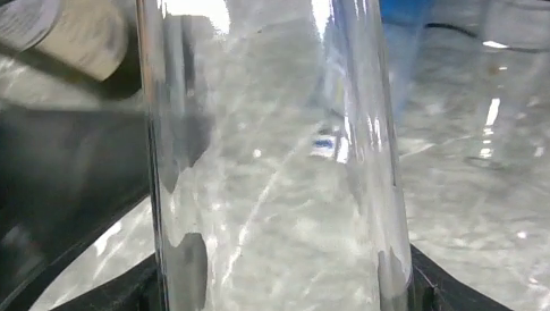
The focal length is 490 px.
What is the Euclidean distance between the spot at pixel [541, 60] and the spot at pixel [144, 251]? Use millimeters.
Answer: 366 millimeters
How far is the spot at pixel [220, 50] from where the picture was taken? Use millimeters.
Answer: 107 millimeters
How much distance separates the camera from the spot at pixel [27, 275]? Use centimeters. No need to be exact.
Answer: 15 centimeters
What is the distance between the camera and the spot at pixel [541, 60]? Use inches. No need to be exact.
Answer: 15 inches
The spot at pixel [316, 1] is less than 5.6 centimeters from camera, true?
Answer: no
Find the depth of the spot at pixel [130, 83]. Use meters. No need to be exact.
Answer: 0.43 meters
